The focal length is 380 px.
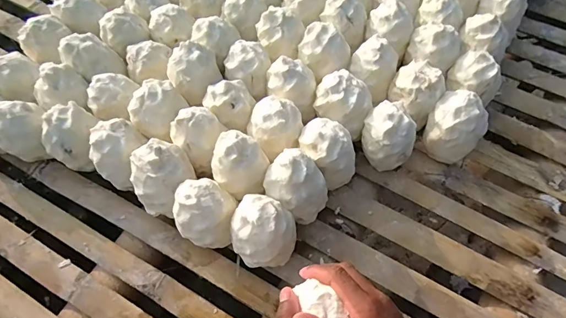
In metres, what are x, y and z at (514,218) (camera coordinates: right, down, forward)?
(0.367, 0.095, 0.604)

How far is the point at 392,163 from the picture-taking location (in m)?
0.593

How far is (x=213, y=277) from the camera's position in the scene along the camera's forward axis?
548 mm

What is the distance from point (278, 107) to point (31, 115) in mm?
373

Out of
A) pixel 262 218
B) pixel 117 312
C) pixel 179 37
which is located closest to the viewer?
pixel 262 218

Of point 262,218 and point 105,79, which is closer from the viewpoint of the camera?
point 262,218

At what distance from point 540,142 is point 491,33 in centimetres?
20.4

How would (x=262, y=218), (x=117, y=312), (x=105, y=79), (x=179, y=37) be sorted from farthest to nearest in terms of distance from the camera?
(x=179, y=37)
(x=105, y=79)
(x=117, y=312)
(x=262, y=218)

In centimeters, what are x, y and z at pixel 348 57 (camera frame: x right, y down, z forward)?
(10.9, -16.9, 63.2)

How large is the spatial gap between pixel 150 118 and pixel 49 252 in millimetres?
253

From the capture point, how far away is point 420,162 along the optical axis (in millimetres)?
637

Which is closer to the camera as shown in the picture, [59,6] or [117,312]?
[117,312]

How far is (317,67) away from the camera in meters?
0.632

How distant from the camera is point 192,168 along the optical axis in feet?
1.852

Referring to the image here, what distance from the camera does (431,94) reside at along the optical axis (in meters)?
0.581

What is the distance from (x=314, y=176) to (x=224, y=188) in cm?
12.7

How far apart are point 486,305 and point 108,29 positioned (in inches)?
29.20

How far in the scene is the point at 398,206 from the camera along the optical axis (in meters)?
0.671

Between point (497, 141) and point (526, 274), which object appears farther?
point (497, 141)

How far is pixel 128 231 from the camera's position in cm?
58.2

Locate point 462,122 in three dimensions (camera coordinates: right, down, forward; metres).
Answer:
(0.262, -0.053, 0.557)

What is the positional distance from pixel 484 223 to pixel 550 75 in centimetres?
34.6

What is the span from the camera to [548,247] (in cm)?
58.8
